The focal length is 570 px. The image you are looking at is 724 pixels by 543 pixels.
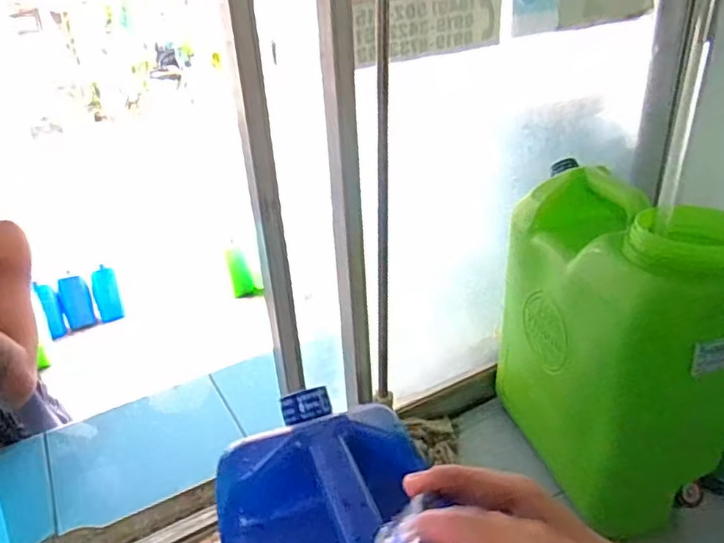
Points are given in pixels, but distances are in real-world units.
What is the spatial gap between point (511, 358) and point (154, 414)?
0.618 meters

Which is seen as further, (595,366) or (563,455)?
(563,455)

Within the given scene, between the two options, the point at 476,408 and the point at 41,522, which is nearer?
the point at 41,522

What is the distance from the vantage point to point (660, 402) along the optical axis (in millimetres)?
665

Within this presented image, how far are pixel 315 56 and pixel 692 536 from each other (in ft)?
2.571

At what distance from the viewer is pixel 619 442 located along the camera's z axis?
0.705 metres

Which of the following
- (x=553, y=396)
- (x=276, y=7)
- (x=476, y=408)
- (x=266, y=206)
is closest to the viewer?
(x=276, y=7)

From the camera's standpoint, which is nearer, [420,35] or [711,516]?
[420,35]

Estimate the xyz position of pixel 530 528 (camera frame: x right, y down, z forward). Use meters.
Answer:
(0.062, 0.096, 0.221)

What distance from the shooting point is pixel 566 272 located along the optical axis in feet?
2.407

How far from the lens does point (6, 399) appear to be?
72.2 centimetres

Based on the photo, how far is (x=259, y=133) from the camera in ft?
2.111

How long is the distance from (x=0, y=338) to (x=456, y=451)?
2.191 feet

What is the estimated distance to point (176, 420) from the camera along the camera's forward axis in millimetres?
988

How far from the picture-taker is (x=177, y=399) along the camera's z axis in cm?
103.0

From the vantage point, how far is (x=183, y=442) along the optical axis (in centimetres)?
94.7

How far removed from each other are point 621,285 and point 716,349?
10.8 cm

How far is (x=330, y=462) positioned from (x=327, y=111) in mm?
423

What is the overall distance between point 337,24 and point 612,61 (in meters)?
0.624

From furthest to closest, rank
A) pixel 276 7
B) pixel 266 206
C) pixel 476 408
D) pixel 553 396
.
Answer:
1. pixel 476 408
2. pixel 553 396
3. pixel 266 206
4. pixel 276 7

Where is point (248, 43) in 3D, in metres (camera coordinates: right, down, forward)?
(-0.122, -0.241, 0.594)

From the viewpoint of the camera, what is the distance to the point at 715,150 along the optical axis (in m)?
1.044

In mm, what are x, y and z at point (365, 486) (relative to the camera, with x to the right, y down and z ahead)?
(1, 134, 361)
